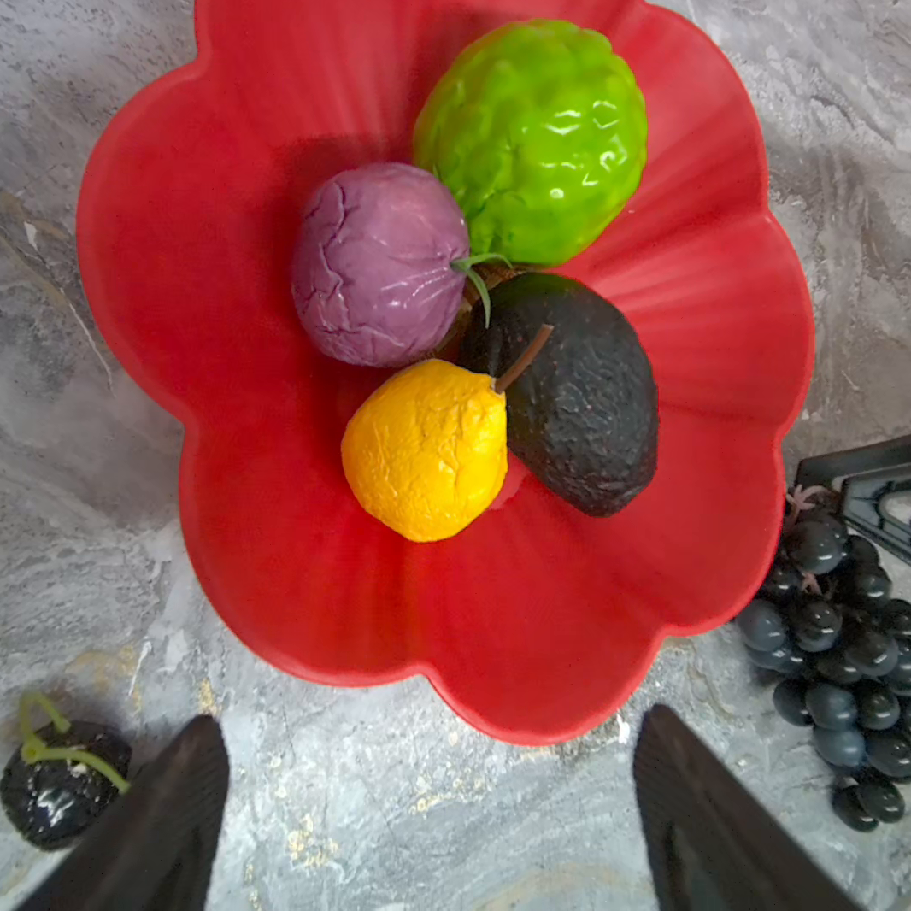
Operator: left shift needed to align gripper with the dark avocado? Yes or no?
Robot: No.
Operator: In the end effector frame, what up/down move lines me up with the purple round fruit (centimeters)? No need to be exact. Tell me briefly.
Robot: 5cm up in the wrist view.
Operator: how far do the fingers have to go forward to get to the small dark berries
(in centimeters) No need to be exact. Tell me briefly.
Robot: Something like 3cm.
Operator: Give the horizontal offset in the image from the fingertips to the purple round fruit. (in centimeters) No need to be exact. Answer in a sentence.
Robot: That's 1cm left.
